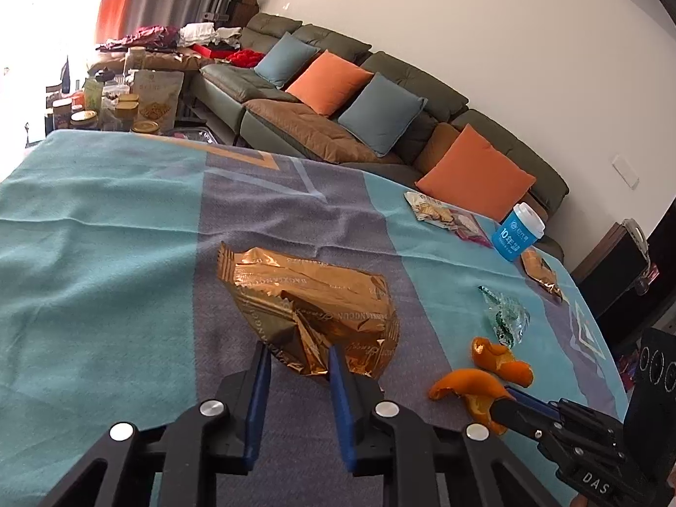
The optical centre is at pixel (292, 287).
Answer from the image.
<question>In cm, what is the displacement from the camera's optical center to the white lid? Use the axes x right, y down, z forward.</question>
<answer>(30.5, -8.5, 31.6)</answer>
<question>Estimate the offset from the camera to the gold wrapper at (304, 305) in cm, expressed along x right, y down, z forward.</question>
<answer>(0.2, 1.2, 12.2)</answer>
